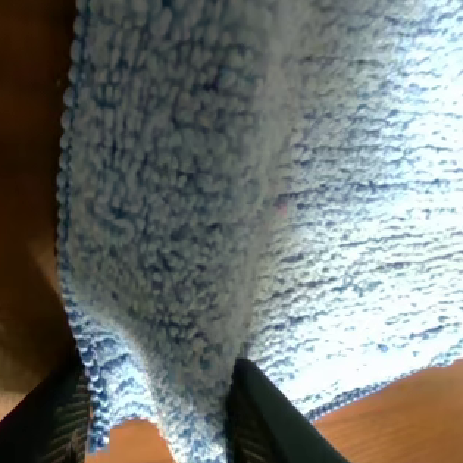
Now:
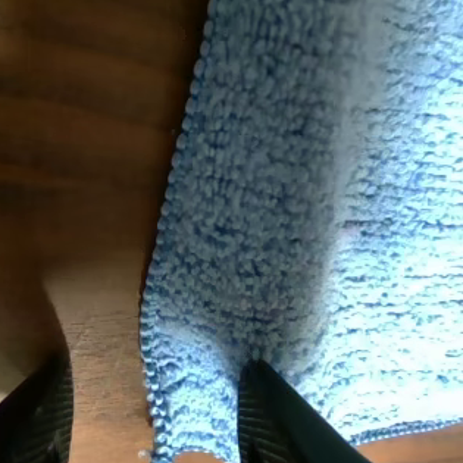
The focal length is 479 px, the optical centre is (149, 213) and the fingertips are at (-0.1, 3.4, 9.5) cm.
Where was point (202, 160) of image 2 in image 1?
[89, 123]
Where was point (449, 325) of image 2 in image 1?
[388, 291]
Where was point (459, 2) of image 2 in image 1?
out of view
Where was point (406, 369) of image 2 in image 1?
[350, 346]
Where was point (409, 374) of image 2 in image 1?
[353, 350]
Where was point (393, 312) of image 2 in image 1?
[336, 287]
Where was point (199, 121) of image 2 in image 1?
[86, 70]
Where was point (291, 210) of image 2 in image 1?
[207, 190]
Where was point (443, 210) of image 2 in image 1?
[376, 170]
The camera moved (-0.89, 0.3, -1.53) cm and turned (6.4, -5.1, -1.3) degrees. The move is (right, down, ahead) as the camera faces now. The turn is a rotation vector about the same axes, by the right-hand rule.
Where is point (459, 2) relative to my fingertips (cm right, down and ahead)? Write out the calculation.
Match in image 1: out of view, so can't triangulate
Depth ≈ 8.2 cm
Right of the camera = (x - centre x) * depth / focal length = (459 - 149) * 8.2 / 479 = 5.3 cm
Down from the camera = (y - centre y) * depth / focal length = (2 - 213) * 8.2 / 479 = -3.6 cm
Offset = (right, down, depth) - fingertips = (5.3, -3.6, 8.2) - (-0.1, 3.4, 9.5) = (5.4, -7.0, -1.3) cm
If I closed now, would that point be between the fingertips? no
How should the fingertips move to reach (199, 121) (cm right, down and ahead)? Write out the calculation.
Match in image 1: (86, 70)
Lens distortion: small
Without the rotation = (86, 70) rotated by (-6.4, 5.1, 1.3) degrees = (133, 127)
Disparity in x = 133 - 199 = -66 px
Pixels from centre = 133 - 149 = -16 px
Depth = (focal length * move right - pixels from centre * move ahead) / disparity = (479 * (-0.89) - (-16) * (-1.53)) / (-66) = (-426.31 - 24.48) / (-66) = -450.79 / (-66) = 6.8 cm
Right of the camera = (x - centre x) * depth / focal length = (199 - 149) * 6.8 / 479 = 0.7 cm
Down from the camera = (y - centre y) * depth / focal length = (121 - 213) * 6.8 / 479 = -1.3 cm
Offset = (right, down, depth) - fingertips = (0.7, -1.3, 6.8) - (-0.1, 3.4, 9.5) = (0.8, -4.7, -2.7) cm
If I closed now, would that point be between the fingertips? no
